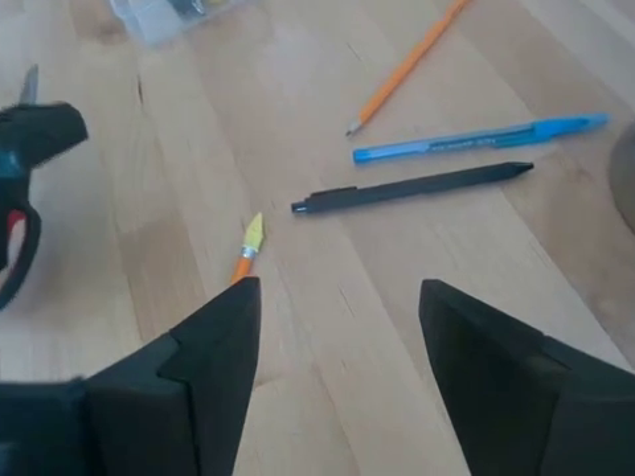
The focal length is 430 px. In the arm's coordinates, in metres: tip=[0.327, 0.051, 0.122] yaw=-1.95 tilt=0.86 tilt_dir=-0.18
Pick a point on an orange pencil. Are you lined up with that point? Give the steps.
Orange pencil: at (248, 254)
Spot straight below the gripper: (375, 386)
Error right in the image ≈ -0.072 m
Error up in the image ≈ 0.077 m
Image right, in the arm's axes = (cos(yaw), sin(yaw)) = (cos(-1.95), sin(-1.95)) = (-0.370, -0.929)
Image up, in the arm's axes = (-sin(yaw), cos(yaw)) = (0.929, -0.370)
Move = error right · image right + error up · image up = -0.072 · (-0.370, -0.929) + 0.077 · (0.929, -0.370) = (0.098, 0.038) m
Goal = tip + move = (0.327, 0.051) + (0.098, 0.038) = (0.425, 0.089) m
Distance to move = √(0.098² + 0.038²) = 0.105 m
Lined up (within 0.02 m)? 0.105 ≥ 0.02, so no
